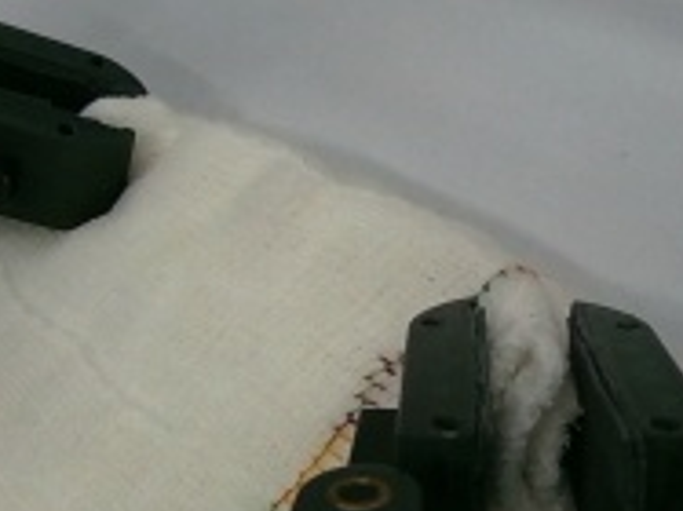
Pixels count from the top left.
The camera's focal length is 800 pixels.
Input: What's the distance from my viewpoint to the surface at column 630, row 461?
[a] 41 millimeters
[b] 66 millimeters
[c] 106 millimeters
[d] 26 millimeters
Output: [b]
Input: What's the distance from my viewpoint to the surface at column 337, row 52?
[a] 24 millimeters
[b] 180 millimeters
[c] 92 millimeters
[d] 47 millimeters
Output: [b]
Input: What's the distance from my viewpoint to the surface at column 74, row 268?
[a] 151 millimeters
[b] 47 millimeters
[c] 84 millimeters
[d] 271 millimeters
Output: [a]
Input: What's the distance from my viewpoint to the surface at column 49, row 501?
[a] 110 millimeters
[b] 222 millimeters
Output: [a]
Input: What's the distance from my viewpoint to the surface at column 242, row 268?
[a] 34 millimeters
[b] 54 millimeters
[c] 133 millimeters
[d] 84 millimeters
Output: [c]
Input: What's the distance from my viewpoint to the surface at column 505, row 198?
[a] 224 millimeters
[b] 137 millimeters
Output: [b]
